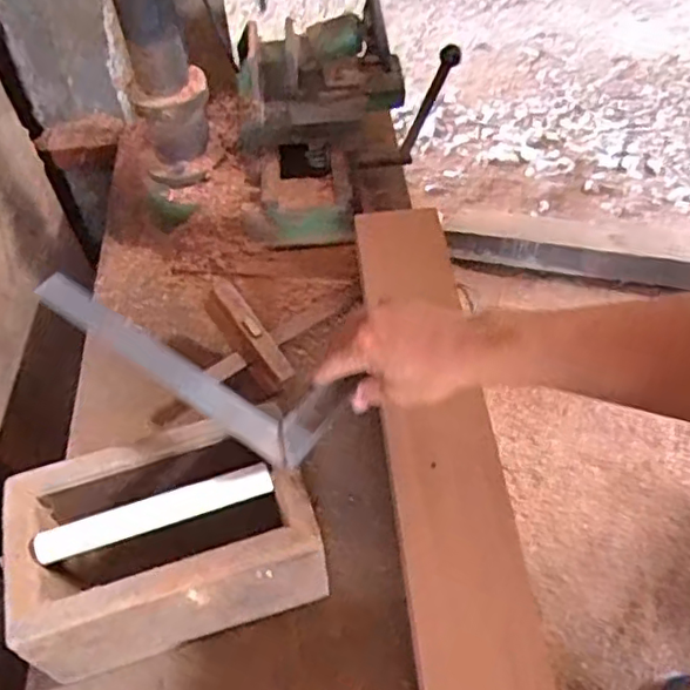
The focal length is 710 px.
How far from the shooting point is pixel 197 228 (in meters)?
0.927

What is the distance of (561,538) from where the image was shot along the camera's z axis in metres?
1.480

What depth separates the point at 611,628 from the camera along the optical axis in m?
1.361

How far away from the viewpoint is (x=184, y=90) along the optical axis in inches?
34.41

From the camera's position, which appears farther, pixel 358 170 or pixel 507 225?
pixel 507 225

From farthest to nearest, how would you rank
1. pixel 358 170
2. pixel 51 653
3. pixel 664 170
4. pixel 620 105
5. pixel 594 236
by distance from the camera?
pixel 620 105 → pixel 664 170 → pixel 594 236 → pixel 358 170 → pixel 51 653

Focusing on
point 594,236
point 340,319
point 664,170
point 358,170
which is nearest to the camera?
point 340,319

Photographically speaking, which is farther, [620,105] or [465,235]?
[620,105]

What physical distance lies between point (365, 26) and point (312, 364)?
458 mm

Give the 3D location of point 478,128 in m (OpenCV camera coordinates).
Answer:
(0.456, -0.741, 2.424)

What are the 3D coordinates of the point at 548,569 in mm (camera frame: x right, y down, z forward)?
(413, 455, 1438)

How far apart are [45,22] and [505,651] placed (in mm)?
1008

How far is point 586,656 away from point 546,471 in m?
0.393

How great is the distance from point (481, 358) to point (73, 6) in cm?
83.8

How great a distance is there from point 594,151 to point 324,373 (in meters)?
2.027

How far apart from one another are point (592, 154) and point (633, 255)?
0.672 metres

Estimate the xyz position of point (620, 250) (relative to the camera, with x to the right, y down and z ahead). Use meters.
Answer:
(0.699, -0.240, 1.798)

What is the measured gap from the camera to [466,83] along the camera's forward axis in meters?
2.610

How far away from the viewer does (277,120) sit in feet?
3.071

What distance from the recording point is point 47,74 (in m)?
1.082

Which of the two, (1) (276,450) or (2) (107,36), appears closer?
(1) (276,450)

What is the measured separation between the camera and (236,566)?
1.865ft

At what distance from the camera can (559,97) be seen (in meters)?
2.537
